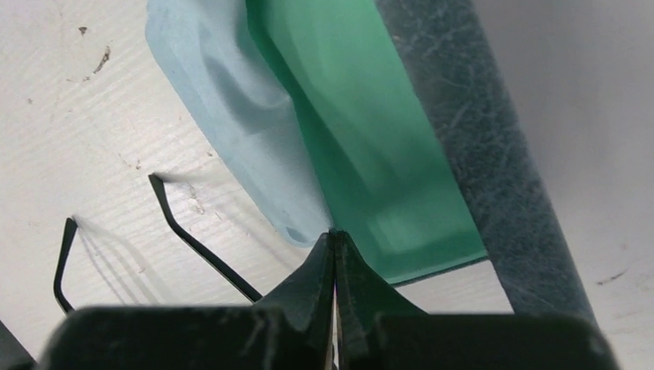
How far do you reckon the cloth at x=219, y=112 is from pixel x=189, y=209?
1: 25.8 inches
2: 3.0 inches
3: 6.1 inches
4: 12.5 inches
2
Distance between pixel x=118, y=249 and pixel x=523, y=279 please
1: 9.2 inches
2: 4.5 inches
1
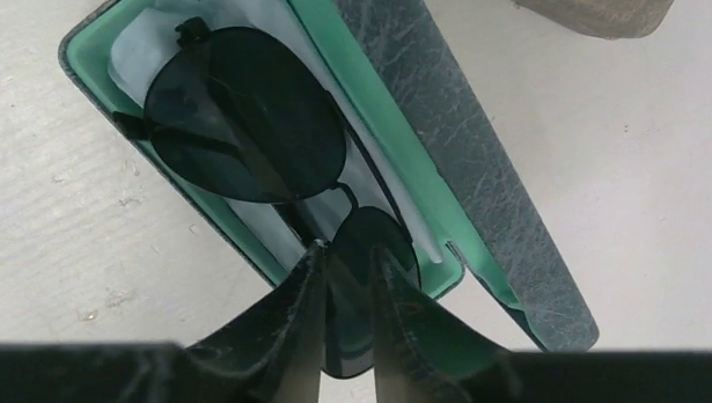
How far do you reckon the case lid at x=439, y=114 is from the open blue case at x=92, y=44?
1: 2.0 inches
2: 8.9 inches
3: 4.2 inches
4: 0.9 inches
3
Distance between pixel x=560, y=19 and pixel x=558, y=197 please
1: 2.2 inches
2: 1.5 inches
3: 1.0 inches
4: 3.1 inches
4
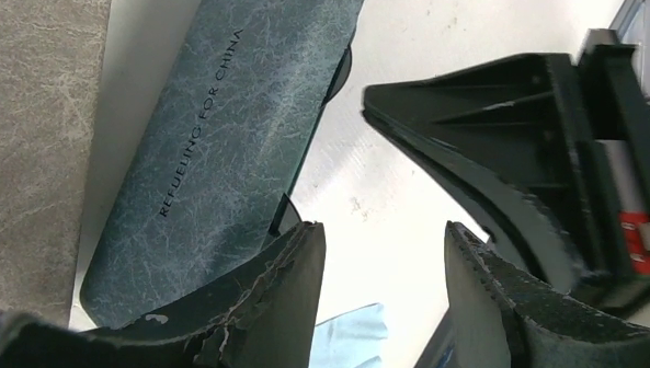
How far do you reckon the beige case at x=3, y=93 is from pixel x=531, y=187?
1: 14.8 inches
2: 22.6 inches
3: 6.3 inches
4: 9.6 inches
3
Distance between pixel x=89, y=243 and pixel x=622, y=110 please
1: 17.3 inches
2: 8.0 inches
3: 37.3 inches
2
